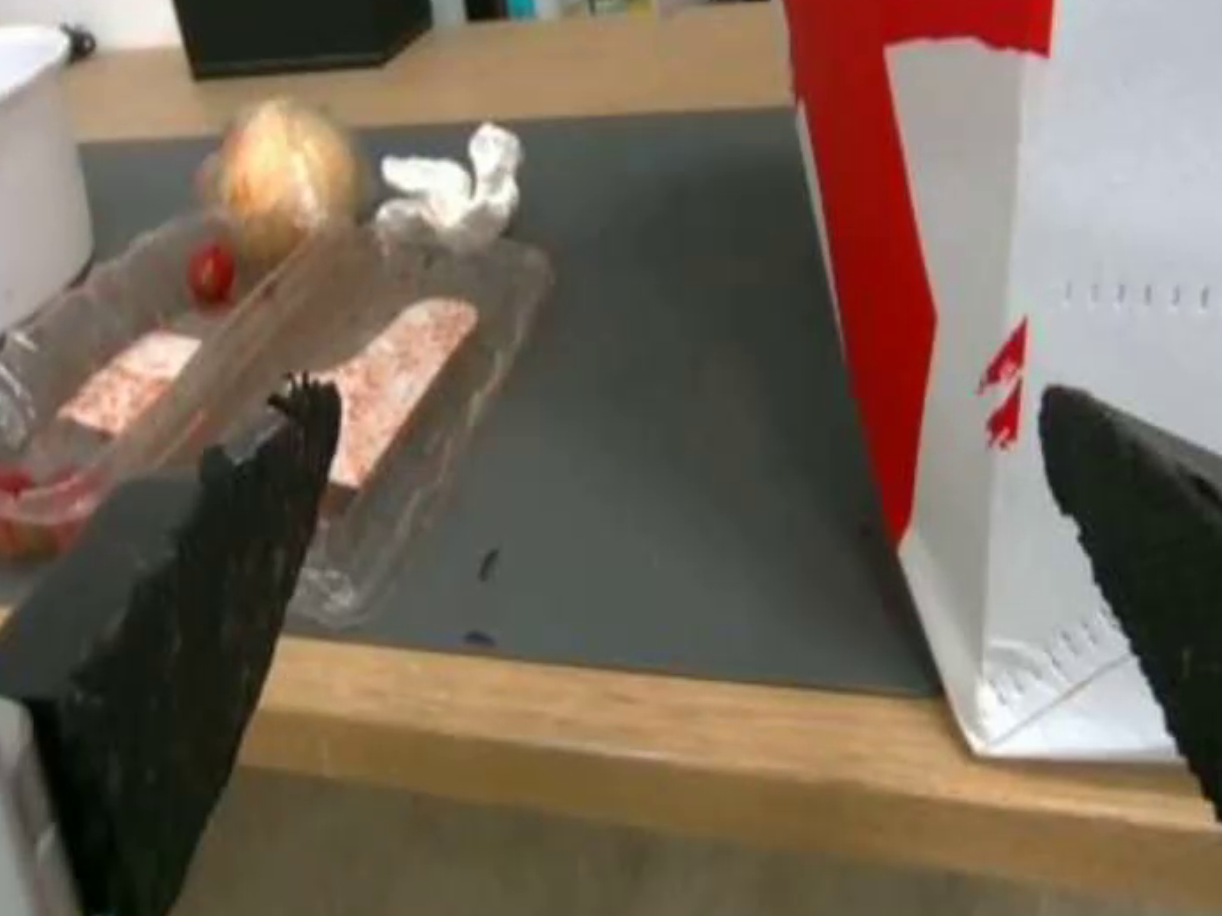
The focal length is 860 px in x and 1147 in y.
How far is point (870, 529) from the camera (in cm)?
29.2
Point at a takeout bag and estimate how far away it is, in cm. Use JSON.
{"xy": [1132, 38], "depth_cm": 16.4}
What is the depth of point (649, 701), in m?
0.258
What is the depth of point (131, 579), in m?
0.082
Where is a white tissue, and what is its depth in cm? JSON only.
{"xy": [465, 211], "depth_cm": 46.4}
